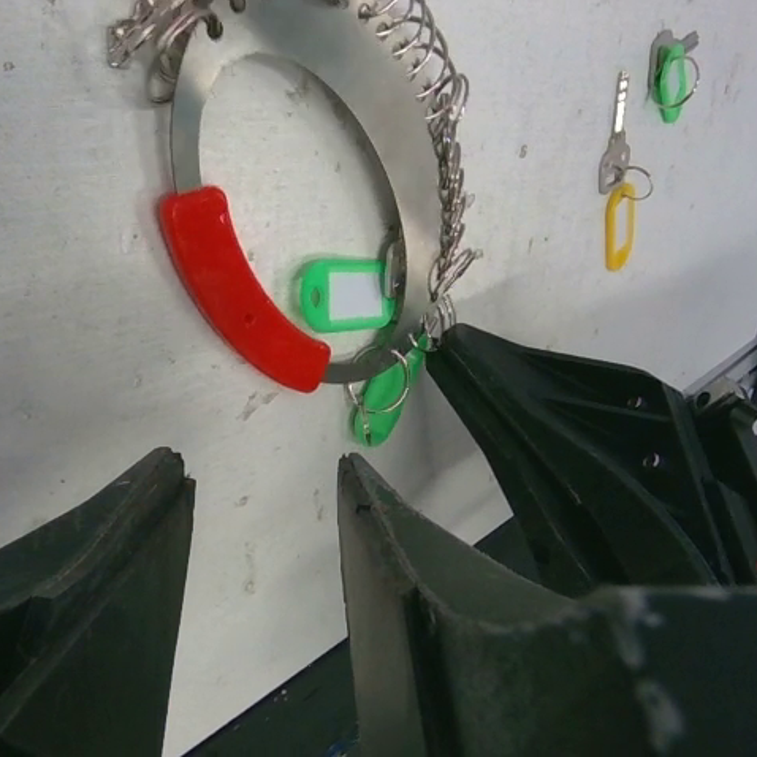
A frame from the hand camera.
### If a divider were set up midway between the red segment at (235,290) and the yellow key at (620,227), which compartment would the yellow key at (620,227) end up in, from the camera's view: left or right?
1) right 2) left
1)

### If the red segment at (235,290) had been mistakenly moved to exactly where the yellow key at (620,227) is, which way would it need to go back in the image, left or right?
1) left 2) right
1)

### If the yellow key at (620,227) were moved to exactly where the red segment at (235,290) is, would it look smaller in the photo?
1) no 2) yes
1)

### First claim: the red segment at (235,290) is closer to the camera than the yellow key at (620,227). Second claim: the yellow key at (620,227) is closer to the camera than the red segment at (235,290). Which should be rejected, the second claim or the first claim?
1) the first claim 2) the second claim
2)

